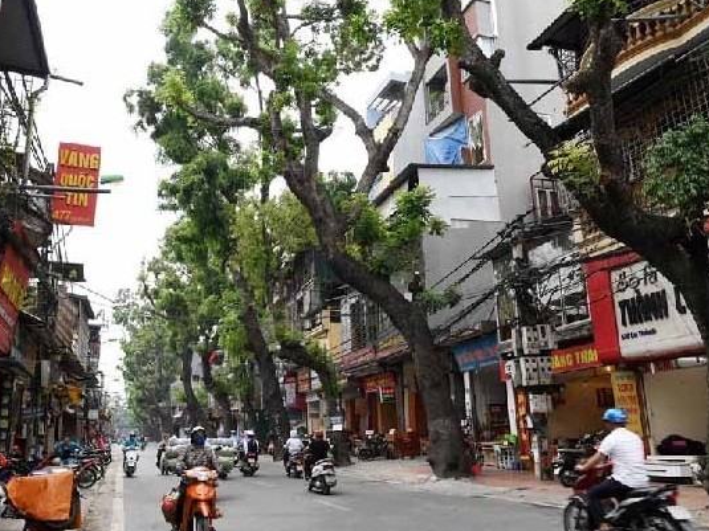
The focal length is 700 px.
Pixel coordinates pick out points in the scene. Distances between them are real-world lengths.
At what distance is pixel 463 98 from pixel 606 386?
485 inches

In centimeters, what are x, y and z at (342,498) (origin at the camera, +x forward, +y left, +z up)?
(1372, 24, -461)

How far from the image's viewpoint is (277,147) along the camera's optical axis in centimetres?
1732

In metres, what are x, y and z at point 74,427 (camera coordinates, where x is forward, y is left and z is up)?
(45.22, 18.54, -10.72)

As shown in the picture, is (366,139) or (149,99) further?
(149,99)

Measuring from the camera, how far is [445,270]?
2550 cm

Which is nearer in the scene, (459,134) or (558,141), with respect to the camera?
(558,141)

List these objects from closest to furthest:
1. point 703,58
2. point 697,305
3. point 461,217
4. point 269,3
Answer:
point 697,305
point 703,58
point 269,3
point 461,217

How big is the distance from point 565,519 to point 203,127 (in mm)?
19903

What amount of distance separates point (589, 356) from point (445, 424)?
3792 mm

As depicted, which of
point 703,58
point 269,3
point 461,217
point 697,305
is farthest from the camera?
point 461,217

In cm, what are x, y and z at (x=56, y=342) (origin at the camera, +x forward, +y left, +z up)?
(2137, 935, -241)

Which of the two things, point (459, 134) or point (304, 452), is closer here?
point (304, 452)

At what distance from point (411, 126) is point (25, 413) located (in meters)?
19.4

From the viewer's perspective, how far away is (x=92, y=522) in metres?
11.5

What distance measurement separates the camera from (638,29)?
591 inches

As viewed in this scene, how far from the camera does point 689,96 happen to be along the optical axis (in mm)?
13537

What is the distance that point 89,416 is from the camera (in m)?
45.1

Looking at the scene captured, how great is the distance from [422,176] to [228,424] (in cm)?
2424

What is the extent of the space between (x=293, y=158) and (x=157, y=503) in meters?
8.72

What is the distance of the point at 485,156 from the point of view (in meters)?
25.1

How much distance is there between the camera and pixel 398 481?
17865 millimetres

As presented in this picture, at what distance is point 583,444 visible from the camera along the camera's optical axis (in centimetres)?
1515
